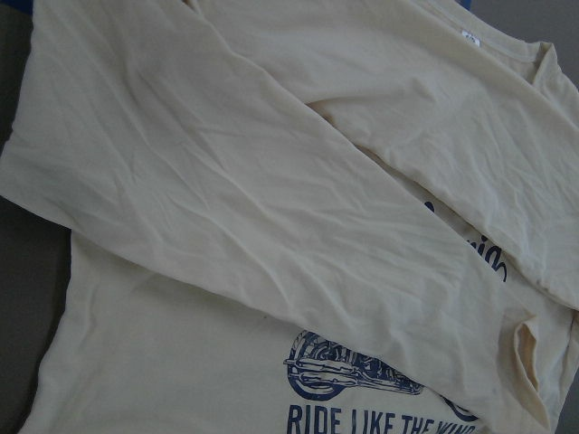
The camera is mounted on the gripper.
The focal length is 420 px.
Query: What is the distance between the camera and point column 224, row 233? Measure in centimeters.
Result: Approximately 22.5 centimetres.
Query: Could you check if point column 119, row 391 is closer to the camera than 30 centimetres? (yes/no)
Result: Yes.
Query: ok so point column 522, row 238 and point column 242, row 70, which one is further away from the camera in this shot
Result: Point column 522, row 238.
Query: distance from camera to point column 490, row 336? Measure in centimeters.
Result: Approximately 32.4 centimetres.
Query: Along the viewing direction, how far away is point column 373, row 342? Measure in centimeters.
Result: Approximately 26.7 centimetres.
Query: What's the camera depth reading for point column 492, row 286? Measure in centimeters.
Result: Approximately 32.6 centimetres.
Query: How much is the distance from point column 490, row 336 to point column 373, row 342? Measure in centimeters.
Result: Approximately 11.7 centimetres.
